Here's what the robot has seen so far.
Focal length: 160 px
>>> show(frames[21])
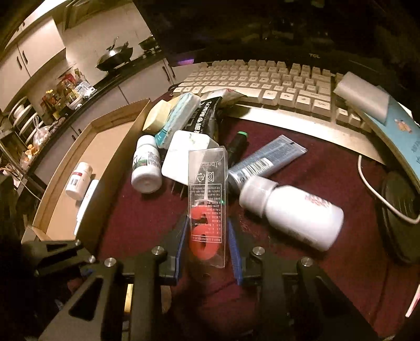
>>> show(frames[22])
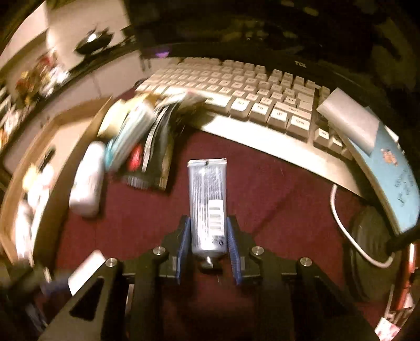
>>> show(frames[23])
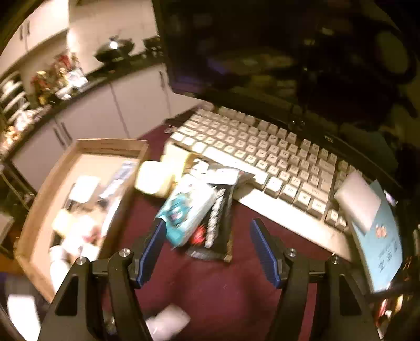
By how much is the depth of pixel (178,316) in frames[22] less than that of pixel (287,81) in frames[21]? 4.2 inches
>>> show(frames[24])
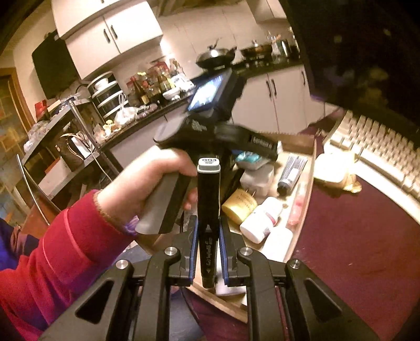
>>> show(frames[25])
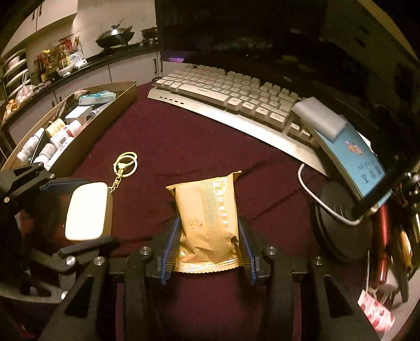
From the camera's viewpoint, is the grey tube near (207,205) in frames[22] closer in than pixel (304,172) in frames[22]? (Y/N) Y
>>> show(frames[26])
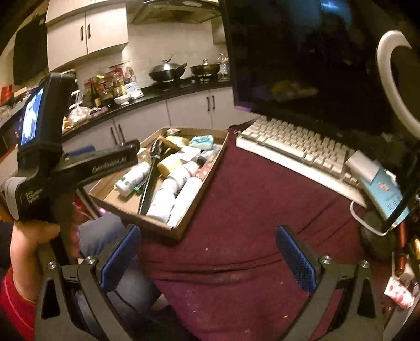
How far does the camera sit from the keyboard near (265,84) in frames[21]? 8.3 inches
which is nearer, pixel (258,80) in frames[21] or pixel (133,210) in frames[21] Pixel (133,210) in frames[21]
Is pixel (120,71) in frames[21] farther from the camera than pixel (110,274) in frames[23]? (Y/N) Y
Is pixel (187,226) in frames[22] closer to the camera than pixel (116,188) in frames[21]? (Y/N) Y
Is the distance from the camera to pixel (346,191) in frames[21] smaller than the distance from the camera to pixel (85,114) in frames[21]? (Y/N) Y
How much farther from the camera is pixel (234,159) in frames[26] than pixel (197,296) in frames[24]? 8.4 inches
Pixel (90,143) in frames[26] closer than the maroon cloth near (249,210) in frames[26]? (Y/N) N
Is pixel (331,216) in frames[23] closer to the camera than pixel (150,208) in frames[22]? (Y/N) N
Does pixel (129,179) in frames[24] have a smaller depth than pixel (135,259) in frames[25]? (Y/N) N
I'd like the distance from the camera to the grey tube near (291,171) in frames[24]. 9.4 inches
